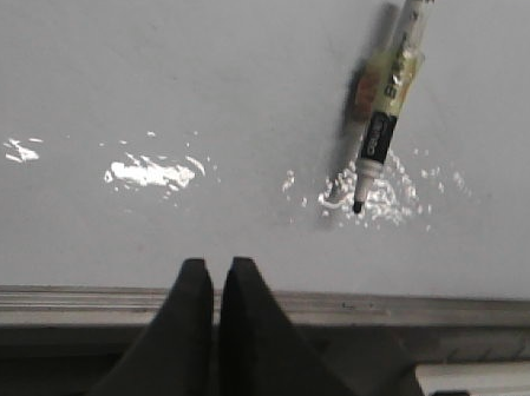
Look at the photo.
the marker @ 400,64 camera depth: 31 centimeters
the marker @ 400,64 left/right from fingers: 10 centimeters to the right
